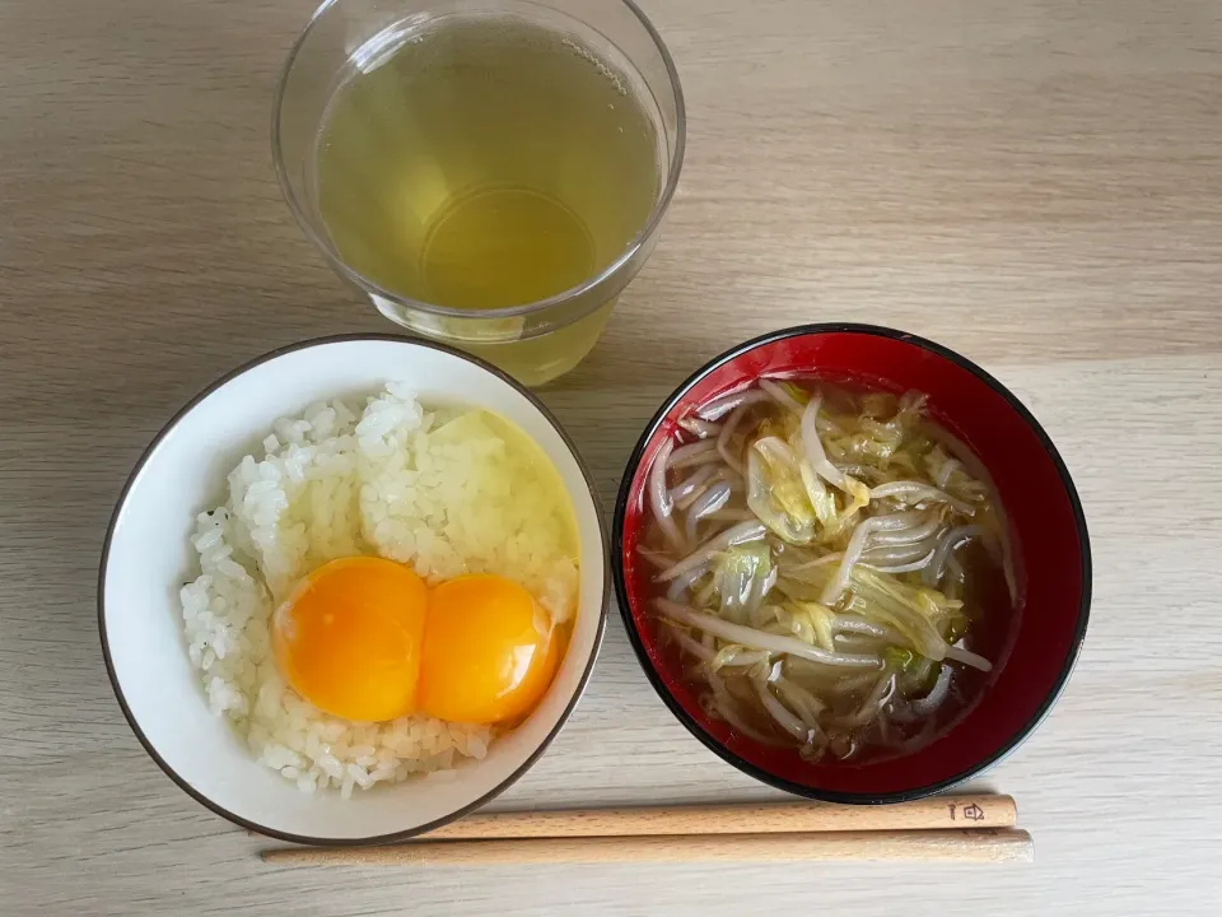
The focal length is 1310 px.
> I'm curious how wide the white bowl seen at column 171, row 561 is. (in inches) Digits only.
4.9
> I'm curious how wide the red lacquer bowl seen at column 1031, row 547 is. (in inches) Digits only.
4.6
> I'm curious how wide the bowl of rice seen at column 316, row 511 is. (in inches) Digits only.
5.0
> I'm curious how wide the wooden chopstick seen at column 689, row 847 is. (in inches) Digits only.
0.3
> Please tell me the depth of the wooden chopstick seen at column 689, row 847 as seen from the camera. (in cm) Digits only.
34.6
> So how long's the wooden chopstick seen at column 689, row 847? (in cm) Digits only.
20.1
